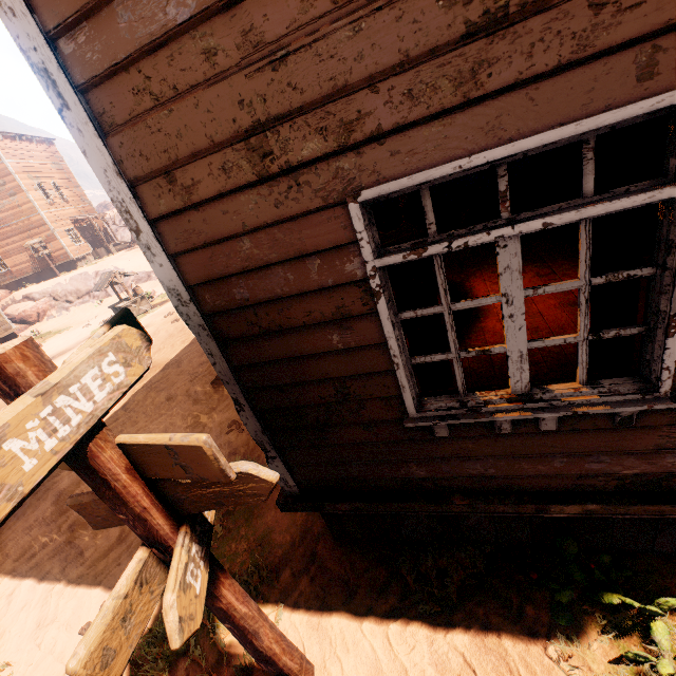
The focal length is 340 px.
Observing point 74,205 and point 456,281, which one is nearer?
point 456,281

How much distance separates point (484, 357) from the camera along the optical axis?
4.05m

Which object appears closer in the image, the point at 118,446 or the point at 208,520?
the point at 118,446

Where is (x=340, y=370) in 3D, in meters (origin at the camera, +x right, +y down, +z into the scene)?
(0.02, 0.22, 2.27)

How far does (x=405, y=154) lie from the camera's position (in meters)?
1.54

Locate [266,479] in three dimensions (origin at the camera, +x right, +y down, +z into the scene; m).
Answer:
(-0.35, 0.69, 1.65)

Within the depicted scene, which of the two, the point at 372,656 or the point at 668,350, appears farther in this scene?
the point at 372,656

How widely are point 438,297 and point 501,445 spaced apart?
3.81 m

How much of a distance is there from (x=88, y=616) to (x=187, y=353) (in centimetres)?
706

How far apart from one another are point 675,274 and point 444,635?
2.99m

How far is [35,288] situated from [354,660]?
34.4m

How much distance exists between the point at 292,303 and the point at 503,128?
4.47ft

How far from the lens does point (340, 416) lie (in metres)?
2.50

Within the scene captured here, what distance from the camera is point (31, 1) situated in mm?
1544

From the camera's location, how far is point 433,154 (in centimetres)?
152

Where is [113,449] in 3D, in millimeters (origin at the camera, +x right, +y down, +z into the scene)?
(-1023, 508, 1540)

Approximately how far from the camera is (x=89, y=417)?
143 cm

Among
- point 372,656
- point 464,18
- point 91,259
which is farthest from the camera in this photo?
point 91,259

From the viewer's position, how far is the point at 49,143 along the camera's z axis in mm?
32031

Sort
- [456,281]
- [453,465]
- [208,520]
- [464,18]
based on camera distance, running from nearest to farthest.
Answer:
1. [464,18]
2. [208,520]
3. [453,465]
4. [456,281]

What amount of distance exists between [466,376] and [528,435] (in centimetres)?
165

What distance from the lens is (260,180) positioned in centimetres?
174

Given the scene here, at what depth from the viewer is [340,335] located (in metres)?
2.13
